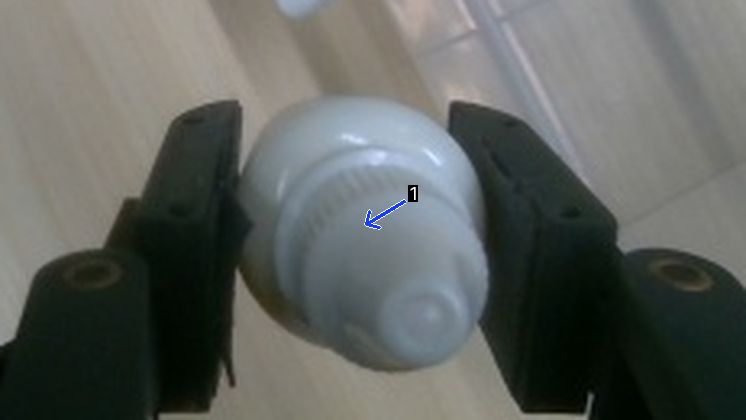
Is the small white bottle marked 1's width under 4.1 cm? yes
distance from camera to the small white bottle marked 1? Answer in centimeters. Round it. 7 cm
